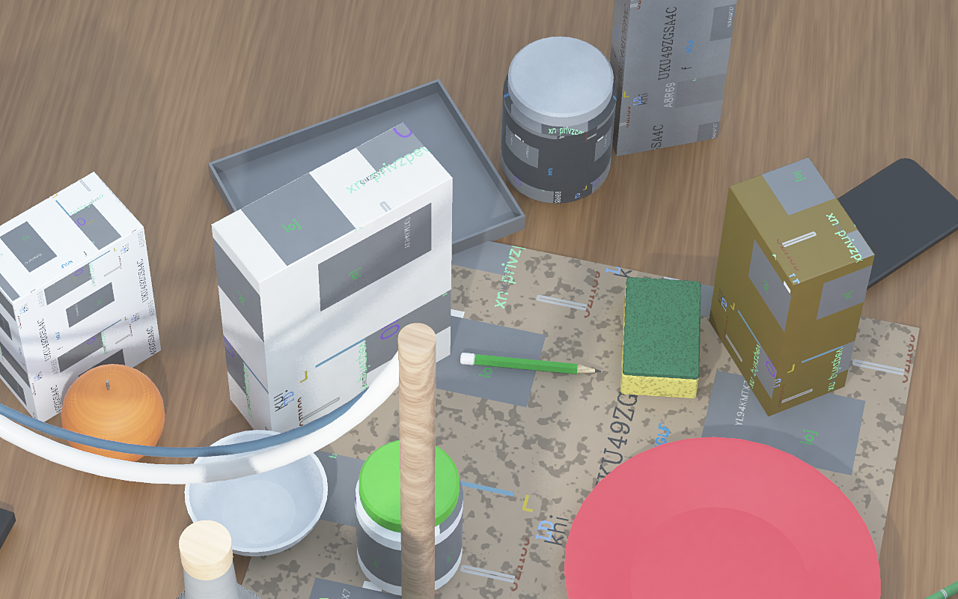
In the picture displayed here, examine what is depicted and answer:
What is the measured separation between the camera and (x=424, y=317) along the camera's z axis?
1924mm

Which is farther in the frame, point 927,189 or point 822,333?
point 927,189

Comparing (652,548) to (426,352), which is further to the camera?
(652,548)

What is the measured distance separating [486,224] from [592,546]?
30.2 cm

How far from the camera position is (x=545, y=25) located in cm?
217.9

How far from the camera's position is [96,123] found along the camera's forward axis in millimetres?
2112

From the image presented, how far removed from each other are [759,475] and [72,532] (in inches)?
19.24

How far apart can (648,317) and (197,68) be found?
1.439 feet

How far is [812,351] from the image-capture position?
191.1 cm

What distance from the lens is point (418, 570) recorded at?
1.66 meters

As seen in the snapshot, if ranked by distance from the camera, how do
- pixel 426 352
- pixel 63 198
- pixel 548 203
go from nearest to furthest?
pixel 426 352 → pixel 63 198 → pixel 548 203

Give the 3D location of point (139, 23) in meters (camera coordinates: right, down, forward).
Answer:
(-0.275, -0.223, 2.173)

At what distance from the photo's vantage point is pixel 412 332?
147.7 centimetres

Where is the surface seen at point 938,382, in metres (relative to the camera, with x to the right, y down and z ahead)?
(0.339, 0.062, 1.982)

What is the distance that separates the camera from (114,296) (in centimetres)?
189.8

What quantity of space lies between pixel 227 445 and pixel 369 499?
6.96 inches

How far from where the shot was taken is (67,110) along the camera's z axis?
6.953 feet
